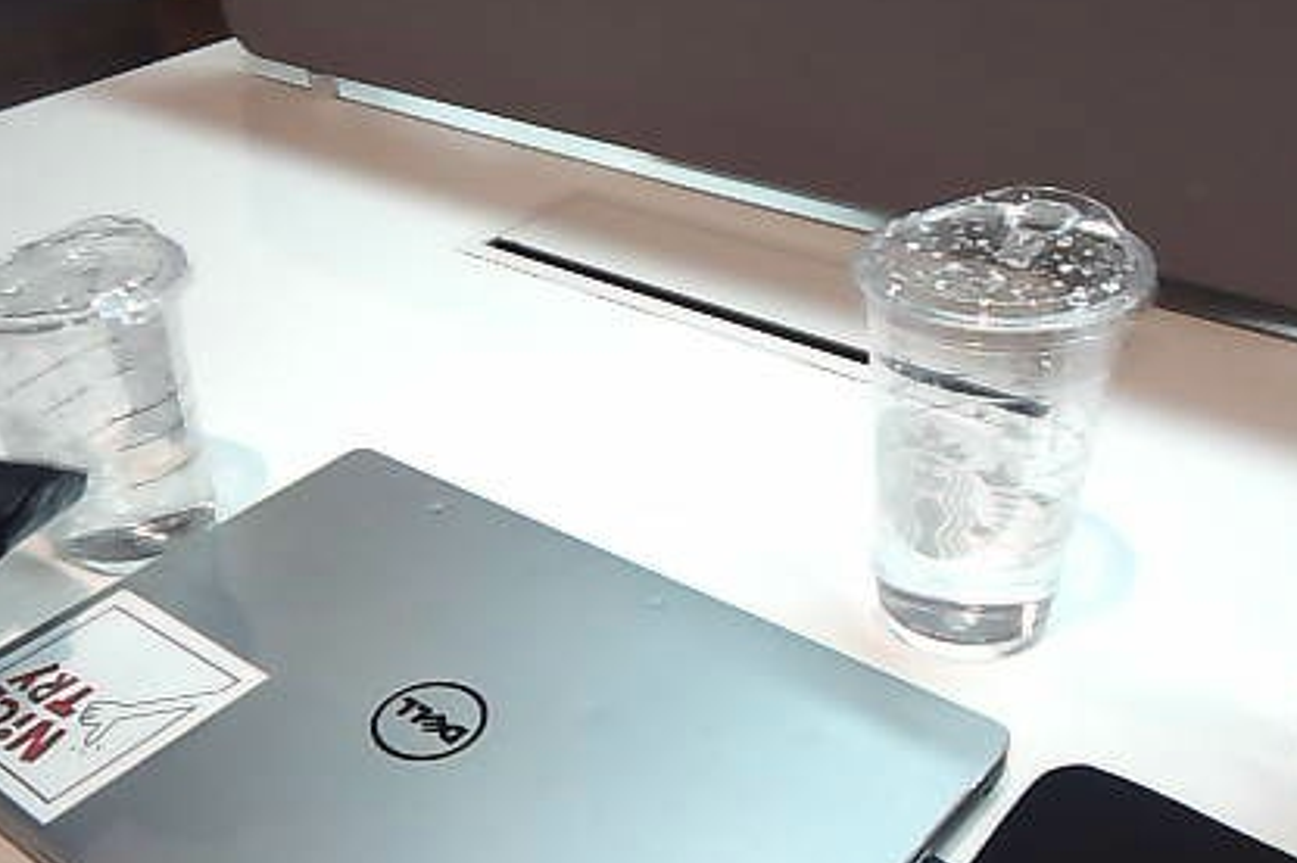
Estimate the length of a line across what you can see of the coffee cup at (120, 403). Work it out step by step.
Physical size ≈ 12.6 cm
Edges: (39, 240), (182, 527)
Apparent size = √((182 − 39)² + (527 − 240)²) = 321 px
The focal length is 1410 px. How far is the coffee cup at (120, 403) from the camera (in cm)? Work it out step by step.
Depth = focal length × physical size / apparent size = 1410 × 12.6 / 321 = 55.3 cm
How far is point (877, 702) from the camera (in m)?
0.481
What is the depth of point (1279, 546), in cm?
57.4
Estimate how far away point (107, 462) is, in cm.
56.8
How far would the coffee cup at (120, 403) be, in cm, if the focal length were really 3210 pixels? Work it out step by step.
Depth = focal length × physical size / apparent size = 3210 × 12.6 / 321 = 126.0 cm
